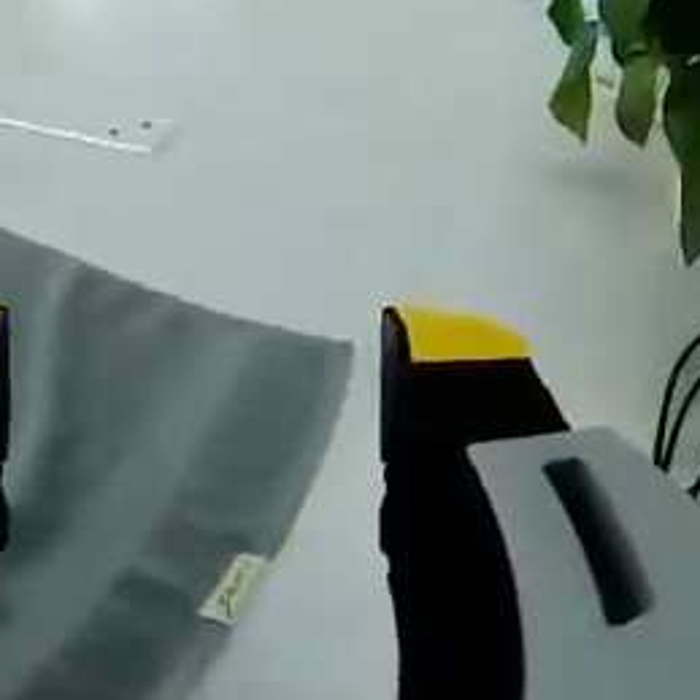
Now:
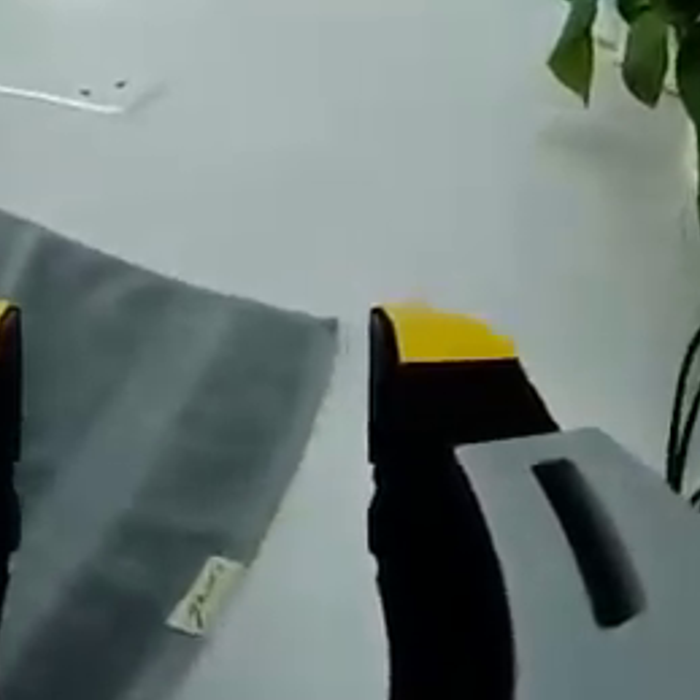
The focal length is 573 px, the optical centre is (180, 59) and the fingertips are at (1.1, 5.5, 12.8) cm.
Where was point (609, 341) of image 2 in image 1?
[602, 361]
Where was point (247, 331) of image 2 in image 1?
[269, 353]
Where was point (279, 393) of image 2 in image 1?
[300, 407]
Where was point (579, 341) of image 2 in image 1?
[575, 360]
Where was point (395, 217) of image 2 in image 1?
[404, 248]
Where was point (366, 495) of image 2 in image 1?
[378, 495]
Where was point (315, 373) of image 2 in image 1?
[333, 389]
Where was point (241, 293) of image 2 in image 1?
[264, 320]
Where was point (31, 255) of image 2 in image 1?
[66, 286]
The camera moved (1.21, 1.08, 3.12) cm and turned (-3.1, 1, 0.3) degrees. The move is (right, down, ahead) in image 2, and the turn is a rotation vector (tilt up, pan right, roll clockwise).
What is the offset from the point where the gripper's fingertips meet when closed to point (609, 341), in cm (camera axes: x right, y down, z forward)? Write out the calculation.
Same point in image 1: (602, 361)
Lens distortion: too large to triangulate
Estimated depth ≈ 21.3 cm
Right of the camera ≈ 23.0 cm
Down from the camera ≈ 15.2 cm
From the fingertips = (right, down, depth) - fingertips = (23.0, 15.2, 21.3) - (1.1, 5.5, 12.8) = (21.9, 9.7, 8.5) cm
Between the fingers? no
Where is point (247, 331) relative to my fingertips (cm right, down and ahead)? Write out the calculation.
Same point in image 1: (269, 353)
Lens distortion: too large to triangulate
Estimated depth ≈ 28.3 cm
Right of the camera ≈ 3.6 cm
Down from the camera ≈ 14.7 cm
From the fingertips = (right, down, depth) - fingertips = (3.6, 14.7, 28.3) - (1.1, 5.5, 12.8) = (2.5, 9.2, 15.5) cm
Between the fingers? no
